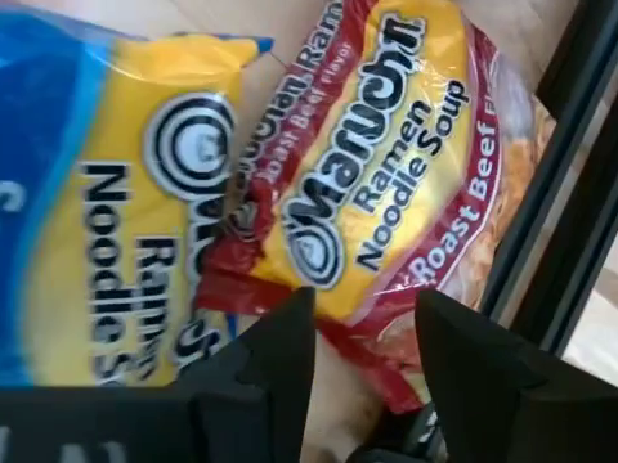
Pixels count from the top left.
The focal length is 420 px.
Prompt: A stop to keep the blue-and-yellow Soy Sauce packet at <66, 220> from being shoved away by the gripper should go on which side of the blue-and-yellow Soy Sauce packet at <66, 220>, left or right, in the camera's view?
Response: Left.

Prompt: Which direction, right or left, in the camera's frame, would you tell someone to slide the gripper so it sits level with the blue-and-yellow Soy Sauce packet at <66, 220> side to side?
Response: Left.

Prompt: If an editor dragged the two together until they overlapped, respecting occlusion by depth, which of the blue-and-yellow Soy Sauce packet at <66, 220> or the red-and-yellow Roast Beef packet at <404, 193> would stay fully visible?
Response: The blue-and-yellow Soy Sauce packet.

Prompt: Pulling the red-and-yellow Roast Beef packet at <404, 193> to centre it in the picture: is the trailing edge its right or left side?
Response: Right.

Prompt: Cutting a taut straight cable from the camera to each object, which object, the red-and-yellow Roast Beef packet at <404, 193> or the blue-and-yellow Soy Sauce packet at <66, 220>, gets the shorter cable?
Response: The blue-and-yellow Soy Sauce packet.

